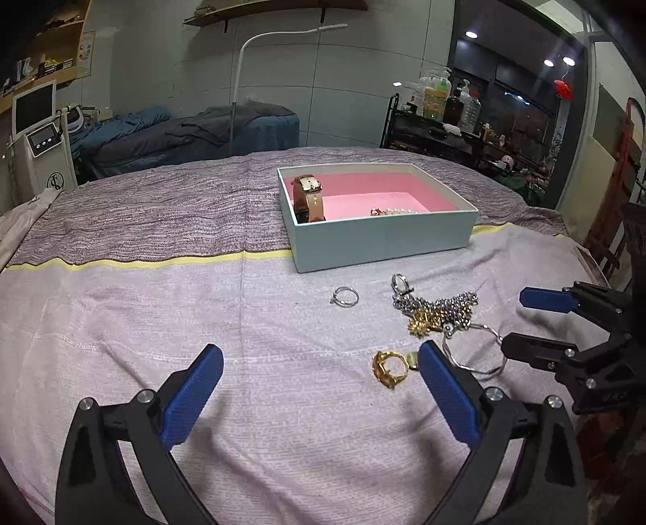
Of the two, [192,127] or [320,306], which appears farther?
[192,127]

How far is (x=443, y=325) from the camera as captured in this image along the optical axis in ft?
0.568

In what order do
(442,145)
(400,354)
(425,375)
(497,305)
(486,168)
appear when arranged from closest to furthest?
1. (425,375)
2. (400,354)
3. (497,305)
4. (442,145)
5. (486,168)

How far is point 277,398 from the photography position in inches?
5.18

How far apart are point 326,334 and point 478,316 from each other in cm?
12.9

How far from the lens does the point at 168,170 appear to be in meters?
0.441

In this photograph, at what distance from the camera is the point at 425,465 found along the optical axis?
98mm

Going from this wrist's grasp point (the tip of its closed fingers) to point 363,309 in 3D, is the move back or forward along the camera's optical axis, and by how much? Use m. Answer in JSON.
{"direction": "forward", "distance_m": 0.057}

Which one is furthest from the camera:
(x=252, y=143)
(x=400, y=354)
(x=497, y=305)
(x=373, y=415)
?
(x=252, y=143)

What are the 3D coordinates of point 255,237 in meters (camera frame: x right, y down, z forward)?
(-0.073, -0.039, 0.265)

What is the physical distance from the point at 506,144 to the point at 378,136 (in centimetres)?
354.6

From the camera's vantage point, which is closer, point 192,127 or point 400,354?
point 400,354

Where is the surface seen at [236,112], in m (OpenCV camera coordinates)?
(-0.351, -0.663, 0.819)

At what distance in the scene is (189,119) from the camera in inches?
32.65

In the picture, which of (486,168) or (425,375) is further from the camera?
(486,168)

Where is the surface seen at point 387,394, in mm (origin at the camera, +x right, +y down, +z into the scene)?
(40, 74, 135)

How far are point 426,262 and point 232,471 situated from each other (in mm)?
237

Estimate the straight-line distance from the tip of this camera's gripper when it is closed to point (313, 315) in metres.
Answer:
0.053

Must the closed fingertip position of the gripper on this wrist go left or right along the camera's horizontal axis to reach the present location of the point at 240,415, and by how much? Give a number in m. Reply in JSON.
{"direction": "left", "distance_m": 0.047}

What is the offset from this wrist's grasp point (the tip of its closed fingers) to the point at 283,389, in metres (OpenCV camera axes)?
(-0.023, 0.035, 0.006)

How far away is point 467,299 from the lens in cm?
19.2

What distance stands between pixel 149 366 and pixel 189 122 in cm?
107.3

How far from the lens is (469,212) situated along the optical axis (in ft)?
0.735

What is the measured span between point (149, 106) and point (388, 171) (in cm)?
238.1

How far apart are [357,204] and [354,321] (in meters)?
0.195

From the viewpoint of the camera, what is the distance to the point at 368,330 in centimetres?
17.3

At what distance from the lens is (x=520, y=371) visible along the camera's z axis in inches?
5.24
